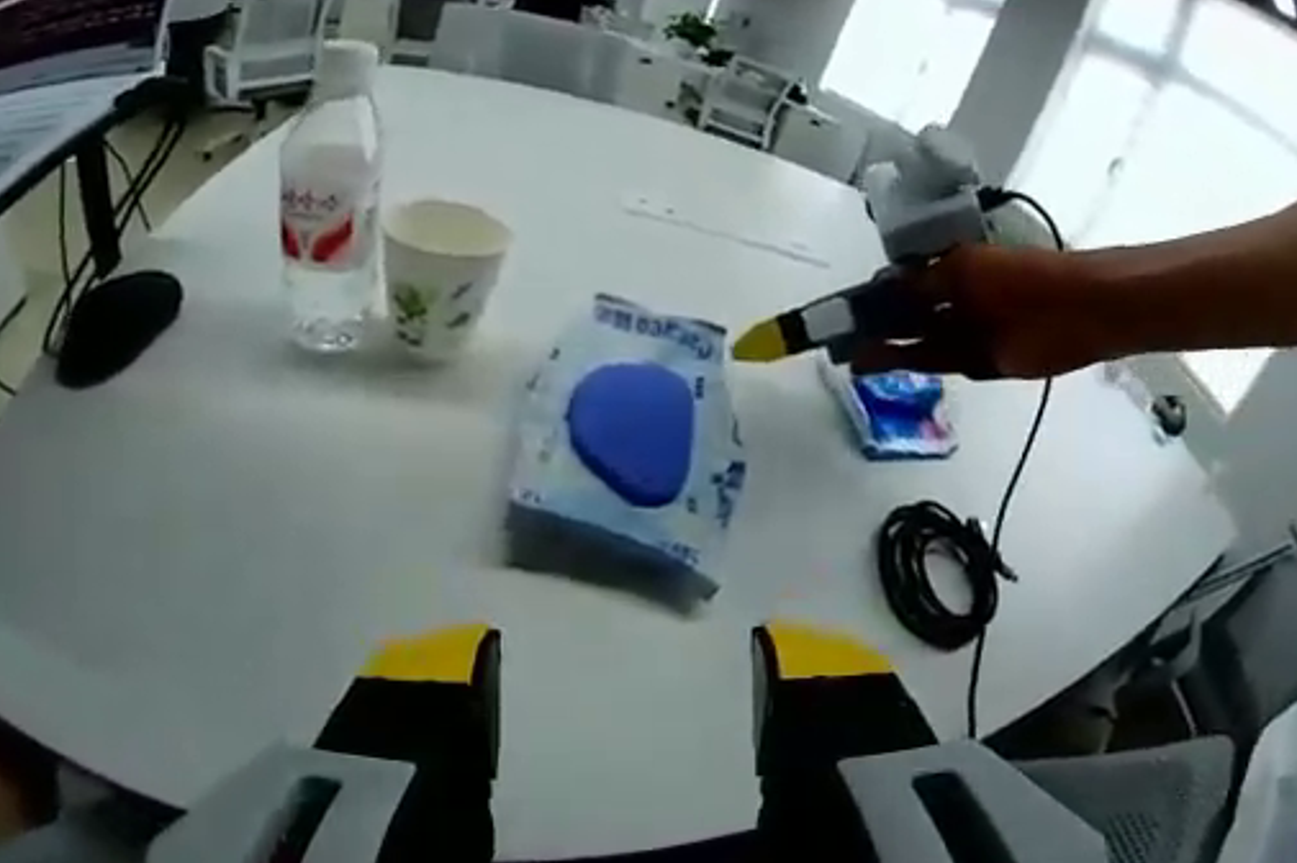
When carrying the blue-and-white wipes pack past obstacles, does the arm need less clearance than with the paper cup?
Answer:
no
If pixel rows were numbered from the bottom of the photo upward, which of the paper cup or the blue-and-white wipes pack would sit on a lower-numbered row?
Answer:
the blue-and-white wipes pack
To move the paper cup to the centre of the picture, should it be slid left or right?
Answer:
right
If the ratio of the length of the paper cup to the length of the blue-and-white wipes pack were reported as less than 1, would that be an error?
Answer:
no
